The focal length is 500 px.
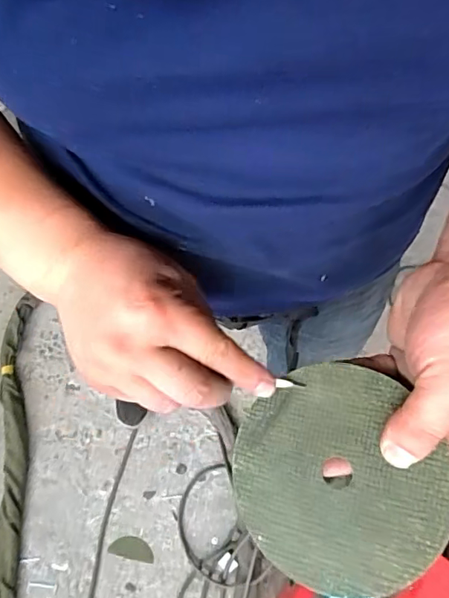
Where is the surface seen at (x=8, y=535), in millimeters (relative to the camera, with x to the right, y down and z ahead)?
(-491, 533, 1161)

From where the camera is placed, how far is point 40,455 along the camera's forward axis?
123.1 centimetres

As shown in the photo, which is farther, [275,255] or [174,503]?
[174,503]

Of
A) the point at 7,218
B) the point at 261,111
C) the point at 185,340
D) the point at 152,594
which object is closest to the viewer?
the point at 261,111

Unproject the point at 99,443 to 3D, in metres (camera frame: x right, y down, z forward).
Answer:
(-0.308, 0.352, 1.247)

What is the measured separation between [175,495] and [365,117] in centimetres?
114.8

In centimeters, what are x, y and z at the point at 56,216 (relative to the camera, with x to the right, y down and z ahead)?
(-10.3, -5.1, 30.2)

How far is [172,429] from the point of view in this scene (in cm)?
127.7

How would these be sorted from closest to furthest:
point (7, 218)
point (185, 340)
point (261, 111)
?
point (261, 111) → point (185, 340) → point (7, 218)

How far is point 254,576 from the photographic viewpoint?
3.703 feet

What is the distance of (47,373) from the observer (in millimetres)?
1312

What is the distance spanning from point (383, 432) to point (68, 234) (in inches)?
8.25

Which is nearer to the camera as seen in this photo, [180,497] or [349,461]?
[349,461]

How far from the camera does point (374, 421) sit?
27.8cm

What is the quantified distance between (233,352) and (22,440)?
1.129 meters

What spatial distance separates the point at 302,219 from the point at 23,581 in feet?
3.887

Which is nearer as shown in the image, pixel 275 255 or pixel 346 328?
pixel 275 255

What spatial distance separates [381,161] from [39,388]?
3.957 ft

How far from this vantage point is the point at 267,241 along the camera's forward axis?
1.015 feet

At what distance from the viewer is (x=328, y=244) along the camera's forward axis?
31.8cm

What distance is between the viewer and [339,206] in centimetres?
29.6

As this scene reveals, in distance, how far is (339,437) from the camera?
0.924 feet

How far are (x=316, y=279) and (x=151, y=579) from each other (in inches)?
41.81
